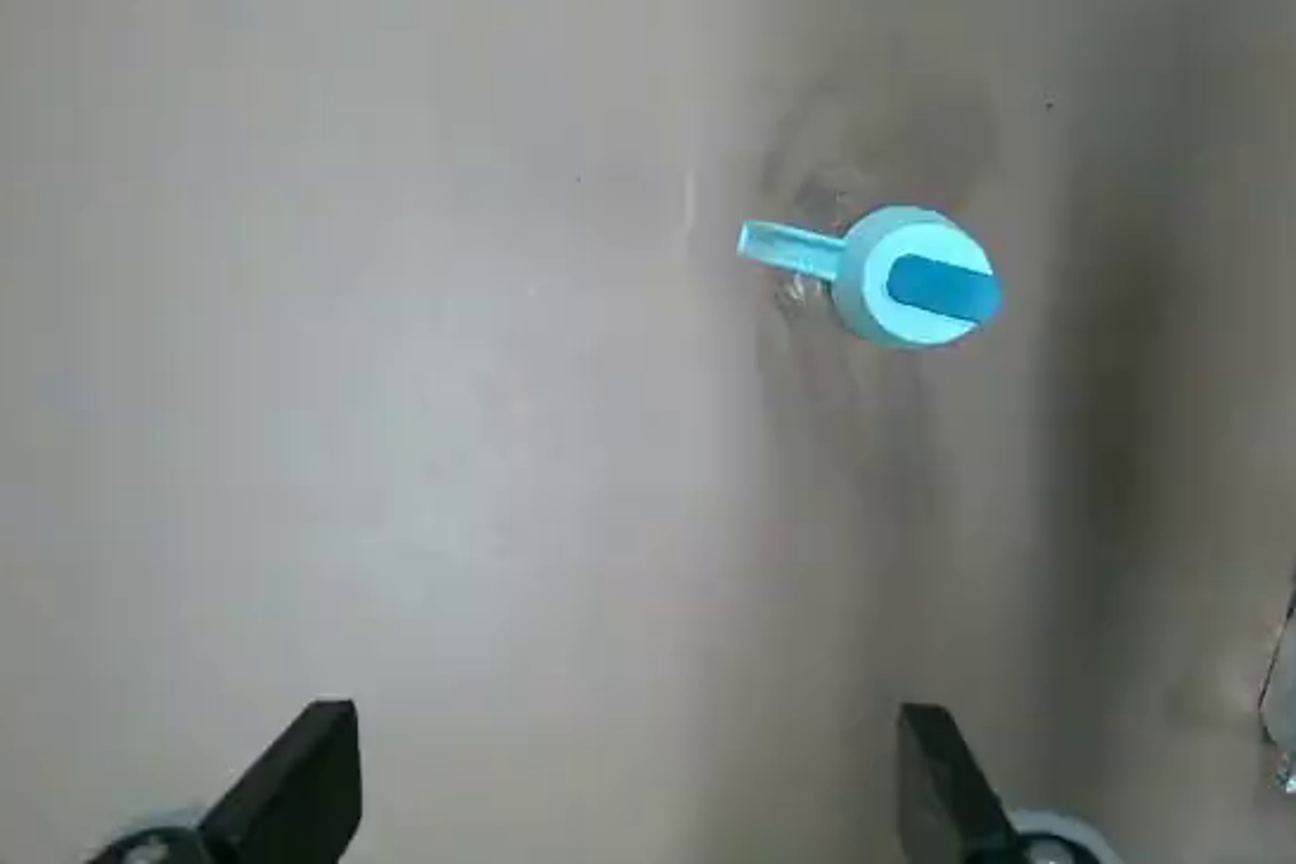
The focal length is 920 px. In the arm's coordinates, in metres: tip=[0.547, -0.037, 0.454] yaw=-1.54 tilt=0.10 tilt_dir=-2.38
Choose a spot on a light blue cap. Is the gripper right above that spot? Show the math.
Light blue cap: at (908, 278)
Spot straight below the gripper: (638, 362)
Offset right in the image ≈ 0.120 m
Offset up in the image ≈ 0.062 m
Image right, in the arm's axes = (cos(yaw), sin(yaw)) = (cos(-1.54), sin(-1.54)) = (0.031, -1.000)
Image up, in the arm's axes = (-sin(yaw), cos(yaw)) = (1.000, 0.031)
Move = offset right × image right + offset up × image up = 0.120 × (0.031, -1.000) + 0.062 × (1.000, 0.031) = (0.066, -0.118) m
Target = tip + move = (0.547, -0.037) + (0.066, -0.118) = (0.613, -0.155) m
Distance to move = √(0.066² + (-0.118)²) = 0.135 m
Lined up (within 0.02 m)? 0.135 ≥ 0.02, so no
